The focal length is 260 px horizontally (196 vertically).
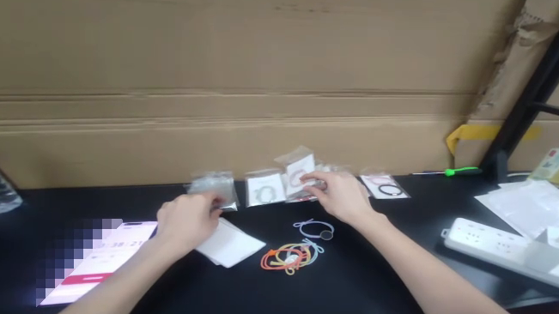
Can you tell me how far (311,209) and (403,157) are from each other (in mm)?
261

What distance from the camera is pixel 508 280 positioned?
290 mm

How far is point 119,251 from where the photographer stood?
0.39 m

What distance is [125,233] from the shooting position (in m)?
0.43

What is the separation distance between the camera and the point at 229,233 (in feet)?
1.36

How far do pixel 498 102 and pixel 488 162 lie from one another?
19.0cm

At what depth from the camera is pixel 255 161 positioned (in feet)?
1.81

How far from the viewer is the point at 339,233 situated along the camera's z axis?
396 millimetres

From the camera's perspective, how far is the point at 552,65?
0.44 meters

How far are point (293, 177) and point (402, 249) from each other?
0.27 meters

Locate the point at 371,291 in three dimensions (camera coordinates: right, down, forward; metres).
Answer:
(0.119, 0.230, 0.303)

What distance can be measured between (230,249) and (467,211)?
1.446 ft

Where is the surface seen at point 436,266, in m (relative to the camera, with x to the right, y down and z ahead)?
(0.178, 0.165, 0.260)

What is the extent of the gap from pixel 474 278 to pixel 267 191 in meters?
0.39

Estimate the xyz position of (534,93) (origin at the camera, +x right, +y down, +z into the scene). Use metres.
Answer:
(0.511, -0.171, 0.475)

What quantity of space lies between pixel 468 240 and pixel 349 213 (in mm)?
192

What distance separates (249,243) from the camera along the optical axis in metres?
0.39

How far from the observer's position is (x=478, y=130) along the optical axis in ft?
1.74
